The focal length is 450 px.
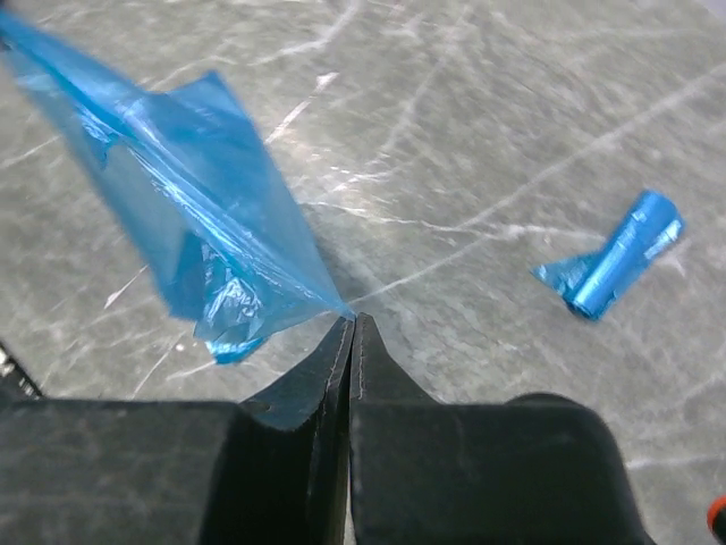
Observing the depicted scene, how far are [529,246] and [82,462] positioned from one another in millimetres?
406

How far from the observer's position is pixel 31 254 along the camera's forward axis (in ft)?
1.497

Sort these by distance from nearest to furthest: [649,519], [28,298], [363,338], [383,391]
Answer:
1. [383,391]
2. [363,338]
3. [649,519]
4. [28,298]

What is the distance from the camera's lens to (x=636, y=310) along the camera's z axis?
38.6 centimetres

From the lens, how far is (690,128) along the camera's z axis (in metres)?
0.397

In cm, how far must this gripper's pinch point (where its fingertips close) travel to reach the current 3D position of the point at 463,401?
27.8

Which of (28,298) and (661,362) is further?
(28,298)

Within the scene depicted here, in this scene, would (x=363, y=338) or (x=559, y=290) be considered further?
(x=559, y=290)

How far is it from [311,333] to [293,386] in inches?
13.05

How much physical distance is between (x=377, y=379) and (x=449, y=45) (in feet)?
1.379

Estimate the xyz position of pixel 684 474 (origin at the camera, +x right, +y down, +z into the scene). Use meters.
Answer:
(0.263, 0.171, 0.369)

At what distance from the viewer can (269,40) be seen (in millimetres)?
450

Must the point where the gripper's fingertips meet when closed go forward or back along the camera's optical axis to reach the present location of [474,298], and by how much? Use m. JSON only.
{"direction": "forward", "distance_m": 0.253}

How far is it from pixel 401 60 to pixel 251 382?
0.340m

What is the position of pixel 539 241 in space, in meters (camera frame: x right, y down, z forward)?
(0.152, -0.026, 0.401)

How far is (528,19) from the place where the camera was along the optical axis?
42.3cm

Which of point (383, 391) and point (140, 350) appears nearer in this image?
point (383, 391)

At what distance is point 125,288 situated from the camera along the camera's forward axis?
44.0 centimetres

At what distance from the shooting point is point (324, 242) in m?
0.423

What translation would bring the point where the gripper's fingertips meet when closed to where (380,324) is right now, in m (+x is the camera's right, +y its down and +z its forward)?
(0.014, 0.031, 0.260)

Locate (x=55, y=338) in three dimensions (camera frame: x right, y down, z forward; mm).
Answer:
(-318, 69, 444)

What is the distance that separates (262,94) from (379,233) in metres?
0.185

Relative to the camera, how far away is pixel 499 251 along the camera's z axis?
404 millimetres

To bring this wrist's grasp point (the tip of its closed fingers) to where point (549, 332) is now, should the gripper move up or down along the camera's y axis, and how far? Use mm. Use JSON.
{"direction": "down", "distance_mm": 36}

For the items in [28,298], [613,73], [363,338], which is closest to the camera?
[363,338]

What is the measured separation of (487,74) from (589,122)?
10.4 cm

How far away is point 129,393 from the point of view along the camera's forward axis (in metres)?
0.429
